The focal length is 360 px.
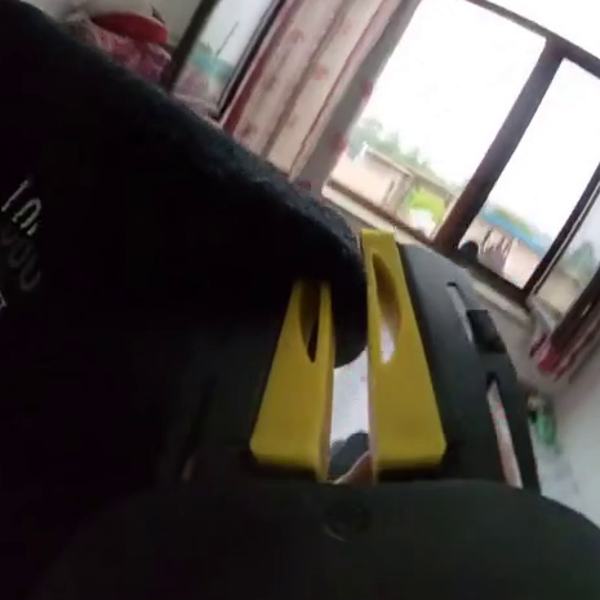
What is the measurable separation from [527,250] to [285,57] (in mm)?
2113

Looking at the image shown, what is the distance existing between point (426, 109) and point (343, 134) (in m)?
0.63

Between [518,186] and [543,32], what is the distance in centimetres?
113.4

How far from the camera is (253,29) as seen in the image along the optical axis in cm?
220.4

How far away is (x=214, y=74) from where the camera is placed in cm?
225.3

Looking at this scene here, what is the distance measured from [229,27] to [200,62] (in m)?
0.33

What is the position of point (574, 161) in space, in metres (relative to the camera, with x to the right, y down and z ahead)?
(1.831, -0.857, 1.862)

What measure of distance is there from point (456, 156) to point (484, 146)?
0.682 ft

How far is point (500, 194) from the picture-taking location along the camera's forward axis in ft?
6.96

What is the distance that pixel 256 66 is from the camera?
2.14 meters

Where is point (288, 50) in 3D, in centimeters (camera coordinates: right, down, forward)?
(-10.8, -163.3, 204.7)

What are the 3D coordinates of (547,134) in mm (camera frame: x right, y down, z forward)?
(1643, -1044, 1882)

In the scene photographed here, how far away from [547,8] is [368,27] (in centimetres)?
136.5

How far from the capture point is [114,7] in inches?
62.89

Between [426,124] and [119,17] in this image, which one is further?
[426,124]

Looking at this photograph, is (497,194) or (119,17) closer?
(119,17)

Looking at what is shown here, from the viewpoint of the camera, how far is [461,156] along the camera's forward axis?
6.995 feet

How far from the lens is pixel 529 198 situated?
2.05 meters

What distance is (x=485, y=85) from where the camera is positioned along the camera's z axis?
6.319 ft

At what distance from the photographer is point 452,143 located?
6.980 ft
